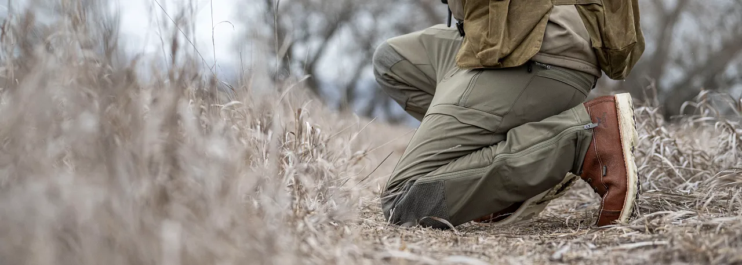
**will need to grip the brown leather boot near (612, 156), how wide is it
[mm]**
That'd be about 106 millimeters.

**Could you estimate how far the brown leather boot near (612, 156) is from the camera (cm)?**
Looks like 154.5 centimeters.

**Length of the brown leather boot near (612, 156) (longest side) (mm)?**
It measures roughly 282 millimeters.

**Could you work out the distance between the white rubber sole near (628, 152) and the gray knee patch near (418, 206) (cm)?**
Close to 48.4 centimeters.

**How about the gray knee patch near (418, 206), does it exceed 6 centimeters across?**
Yes

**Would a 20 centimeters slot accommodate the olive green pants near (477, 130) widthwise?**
No

